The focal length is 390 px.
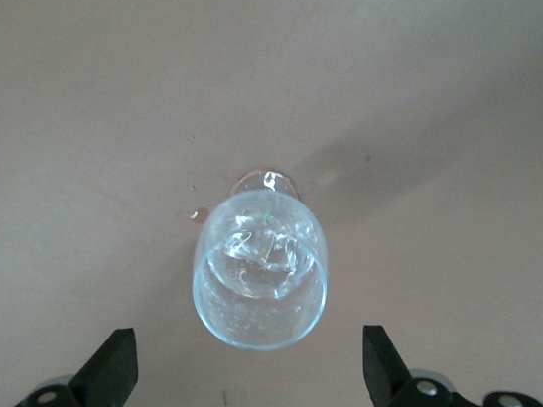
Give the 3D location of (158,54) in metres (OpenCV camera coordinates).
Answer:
(-0.102, -0.134, 0.342)

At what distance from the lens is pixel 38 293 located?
0.388 metres

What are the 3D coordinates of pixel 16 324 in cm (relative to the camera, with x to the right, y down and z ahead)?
(-26.0, 12.3, 39.5)

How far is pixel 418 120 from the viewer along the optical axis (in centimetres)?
35.3

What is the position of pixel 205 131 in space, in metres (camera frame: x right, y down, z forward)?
(-0.061, -0.067, 0.355)

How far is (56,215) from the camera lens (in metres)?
0.372

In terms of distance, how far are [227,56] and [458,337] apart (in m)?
0.361

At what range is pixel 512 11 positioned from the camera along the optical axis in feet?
1.094

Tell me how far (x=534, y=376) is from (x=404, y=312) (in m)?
0.163

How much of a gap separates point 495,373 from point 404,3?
1.263ft

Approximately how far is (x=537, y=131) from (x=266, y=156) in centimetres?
25.7

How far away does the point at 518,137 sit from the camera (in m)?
0.355

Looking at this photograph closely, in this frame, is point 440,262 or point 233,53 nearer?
point 233,53

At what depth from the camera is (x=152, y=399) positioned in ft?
1.353

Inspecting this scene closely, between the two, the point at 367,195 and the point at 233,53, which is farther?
the point at 367,195

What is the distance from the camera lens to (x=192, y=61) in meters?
0.343

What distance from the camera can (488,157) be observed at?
0.359m

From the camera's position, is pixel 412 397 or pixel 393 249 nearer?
pixel 412 397

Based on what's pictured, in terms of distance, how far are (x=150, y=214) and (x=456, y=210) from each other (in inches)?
11.65

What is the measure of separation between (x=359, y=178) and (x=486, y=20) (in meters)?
0.180

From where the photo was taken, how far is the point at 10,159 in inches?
14.21
